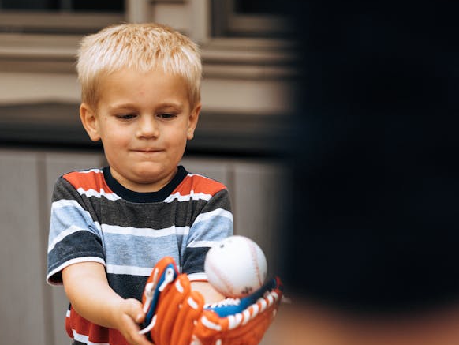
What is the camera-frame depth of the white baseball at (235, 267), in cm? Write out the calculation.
Edge pixels: (204, 267), (267, 266)
Physical span across the view ≈ 11.2 cm
Span in the image = √((267 - 204)² + (267 - 266)²) = 63 px
Focal length ≈ 1320 px
Depth = focal length × physical span / span in the image = 1320 × 11.2 / 63 = 234.7 cm
